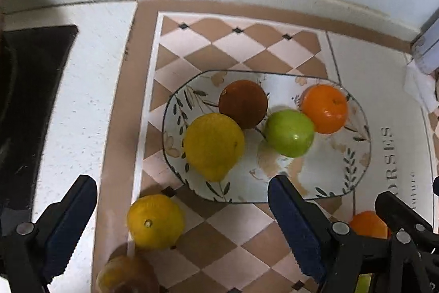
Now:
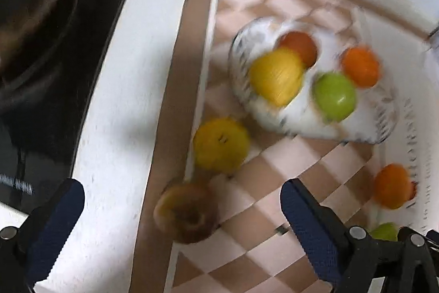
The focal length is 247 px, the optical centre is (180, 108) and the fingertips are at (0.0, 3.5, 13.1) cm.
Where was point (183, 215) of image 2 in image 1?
[118, 290]
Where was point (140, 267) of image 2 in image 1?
out of view
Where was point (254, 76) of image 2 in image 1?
[184, 148]
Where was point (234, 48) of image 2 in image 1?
[168, 111]
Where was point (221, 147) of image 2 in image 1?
[148, 229]
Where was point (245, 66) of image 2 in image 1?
[184, 128]
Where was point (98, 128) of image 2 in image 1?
[47, 198]
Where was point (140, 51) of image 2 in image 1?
[79, 118]
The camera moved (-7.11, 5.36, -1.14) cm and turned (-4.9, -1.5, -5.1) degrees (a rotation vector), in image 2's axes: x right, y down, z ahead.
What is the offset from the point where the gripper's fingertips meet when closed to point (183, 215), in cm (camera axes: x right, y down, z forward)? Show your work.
Match in image 1: (118, 290)
Lens distortion: too large to triangulate
Depth by eye ≈ 20.6 cm
Right of the camera ≈ 0.2 cm
Down from the camera ≈ 9.5 cm
Offset = (right, down, depth) − fingertips = (0.2, 9.5, 20.6) − (0.0, 3.5, 13.1) = (0.2, 6.0, 7.5) cm
If I closed now, would that point be between the fingertips? no
